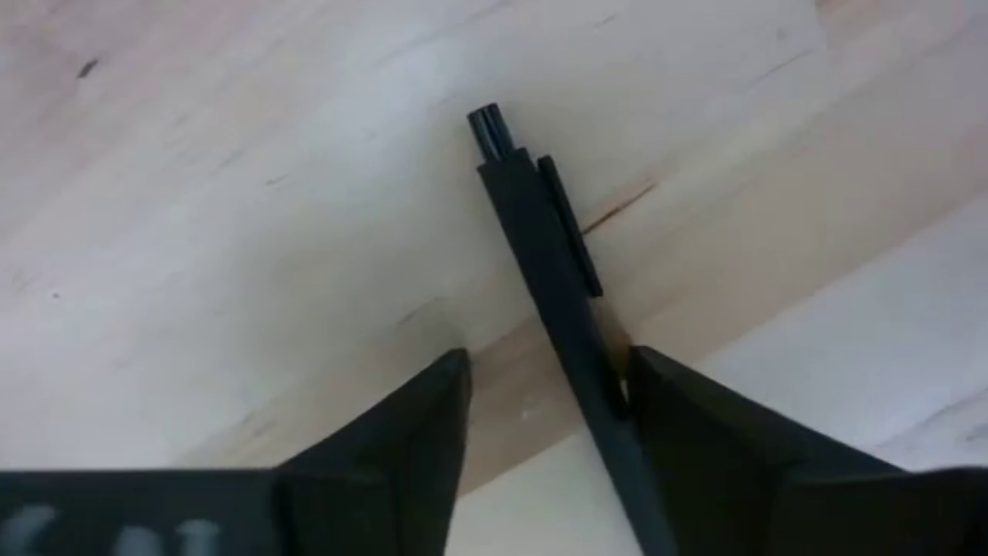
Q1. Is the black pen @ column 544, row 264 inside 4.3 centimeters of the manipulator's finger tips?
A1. Yes.

